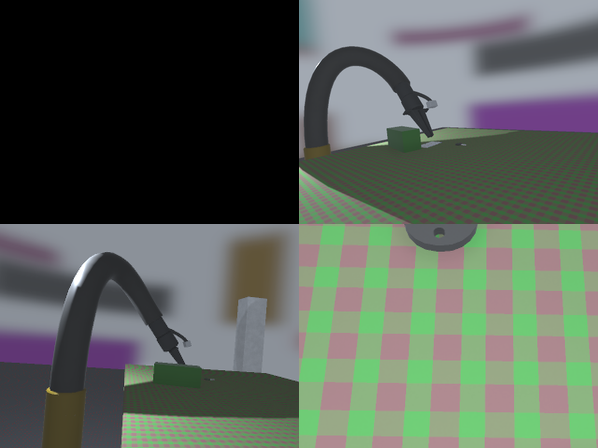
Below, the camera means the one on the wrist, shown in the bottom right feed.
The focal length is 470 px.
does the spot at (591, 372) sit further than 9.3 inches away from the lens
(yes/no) No
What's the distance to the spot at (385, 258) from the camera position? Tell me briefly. Somewhere near 6.2 inches.
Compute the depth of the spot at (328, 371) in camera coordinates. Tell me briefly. Maybe 5.6 inches.
